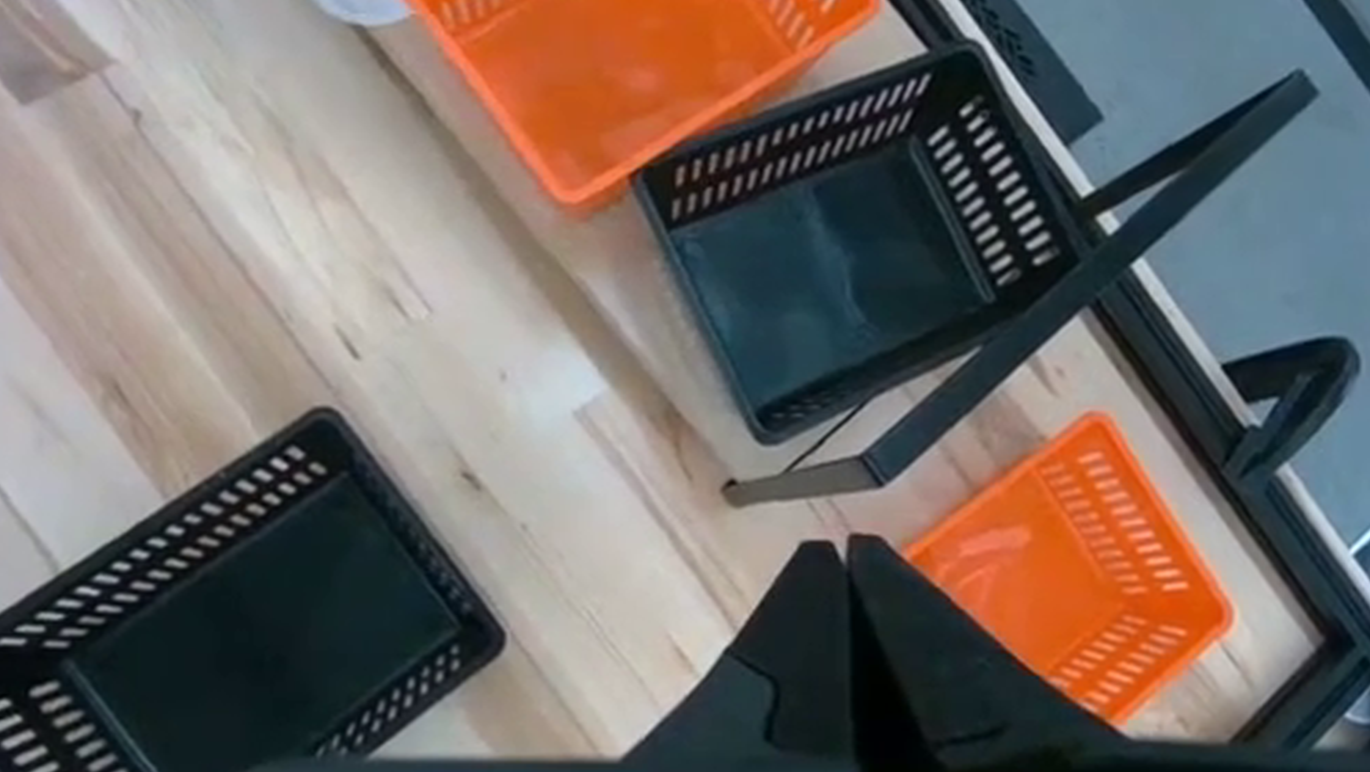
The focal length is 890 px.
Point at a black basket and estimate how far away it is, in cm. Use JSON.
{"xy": [861, 224], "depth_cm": 39.4}
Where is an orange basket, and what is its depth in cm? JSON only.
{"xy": [1057, 558], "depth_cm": 43.7}
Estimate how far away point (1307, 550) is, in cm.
45.5
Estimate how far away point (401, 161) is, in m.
0.40
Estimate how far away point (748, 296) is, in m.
0.38
